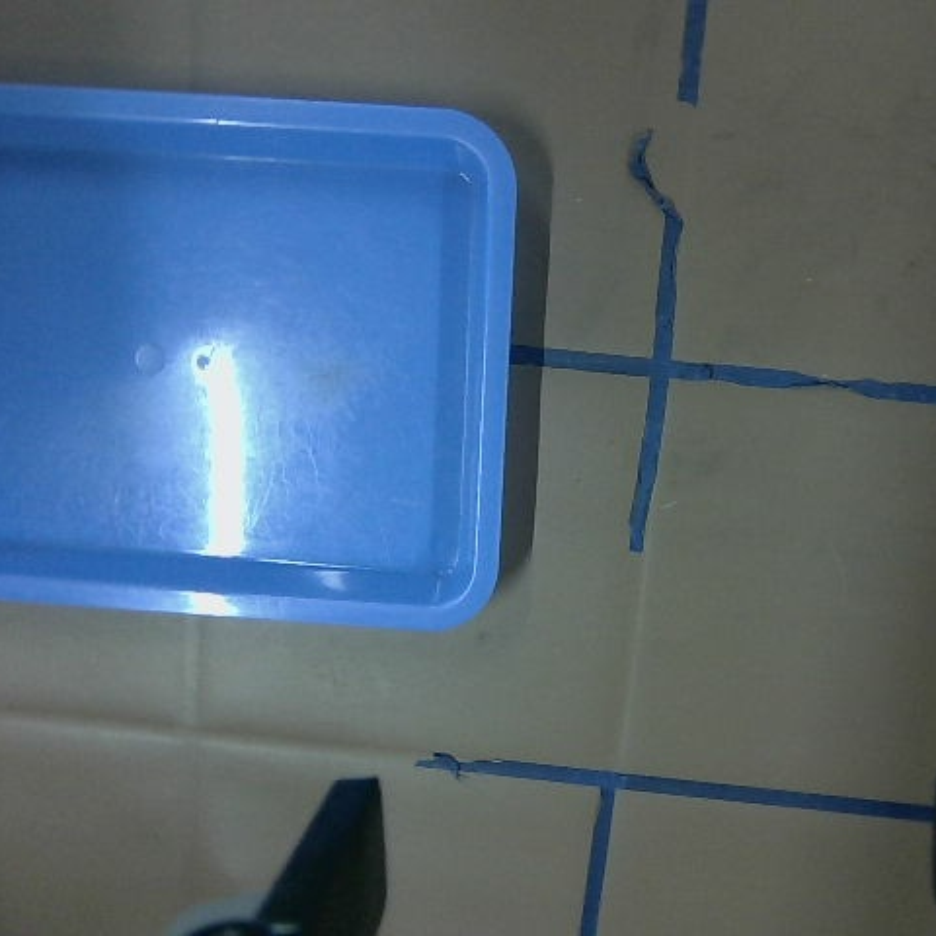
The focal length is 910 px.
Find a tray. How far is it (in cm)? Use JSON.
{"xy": [234, 303], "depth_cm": 48.2}
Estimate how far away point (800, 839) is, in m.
0.529
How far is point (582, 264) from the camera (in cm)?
47.4
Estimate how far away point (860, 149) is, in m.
0.459
